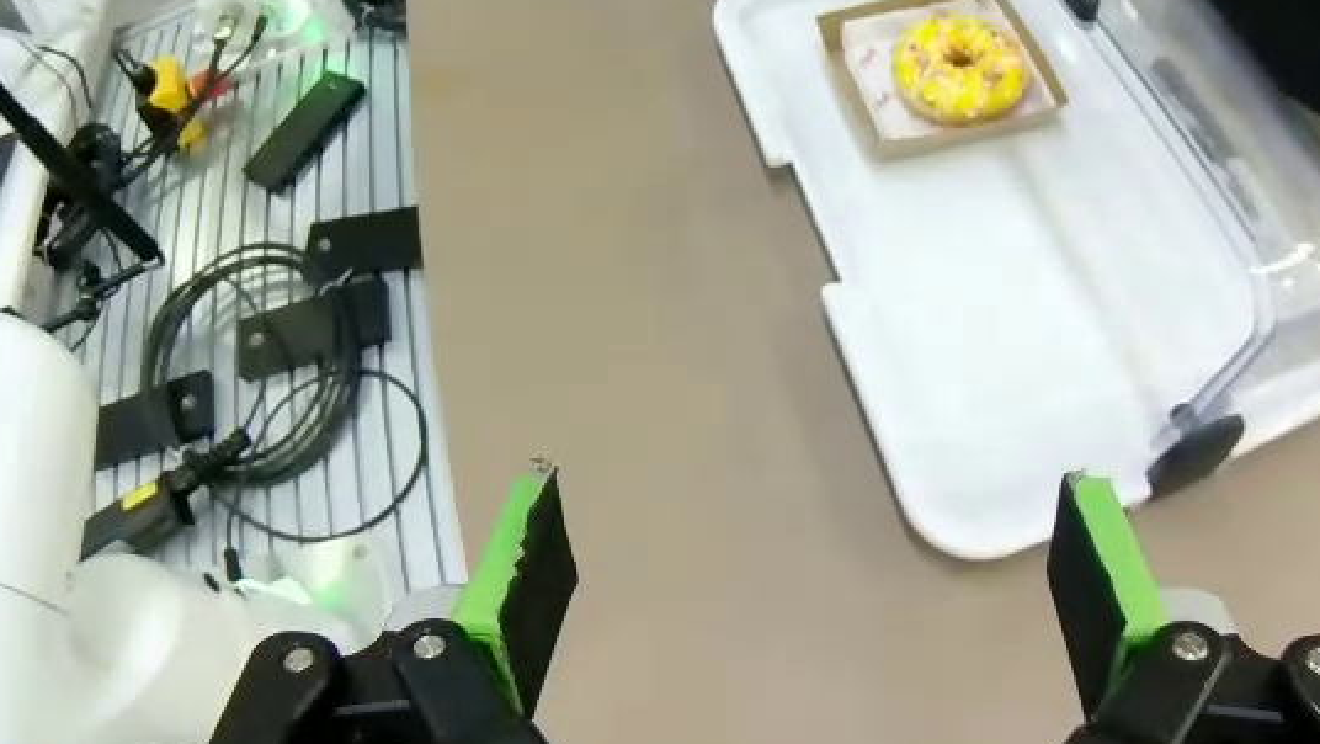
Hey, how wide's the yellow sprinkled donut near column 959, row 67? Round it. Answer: 9 cm.
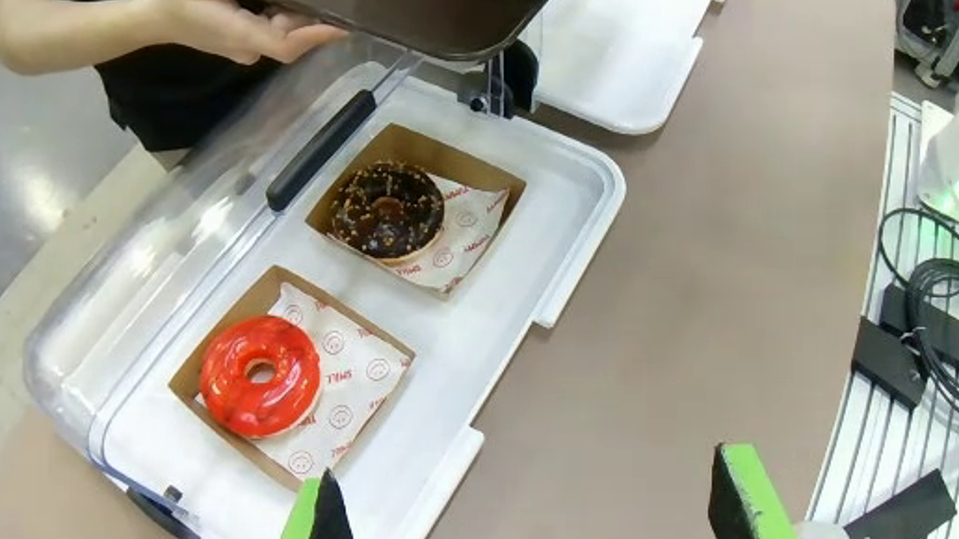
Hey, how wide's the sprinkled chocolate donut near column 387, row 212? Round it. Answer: 9 cm.
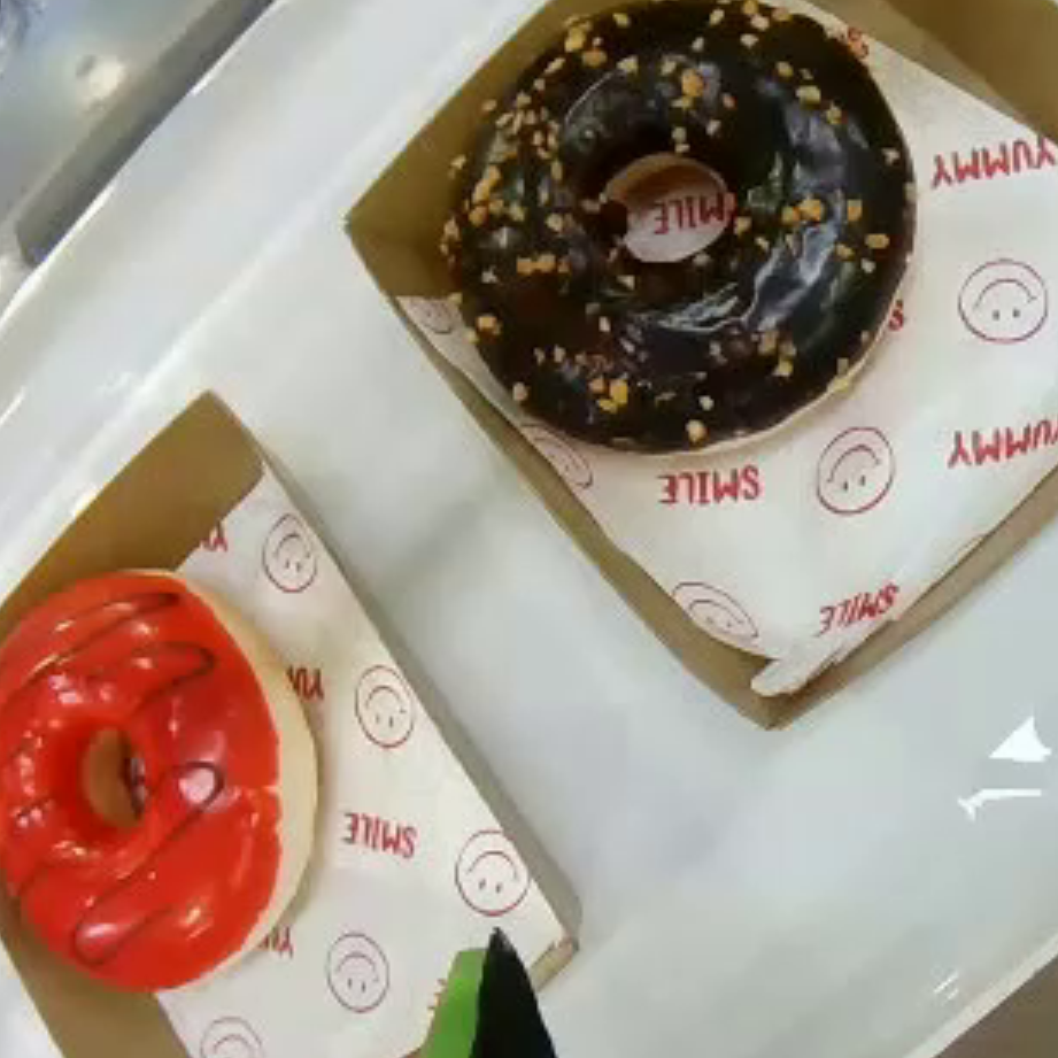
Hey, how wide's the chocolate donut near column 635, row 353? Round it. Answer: 9 cm.
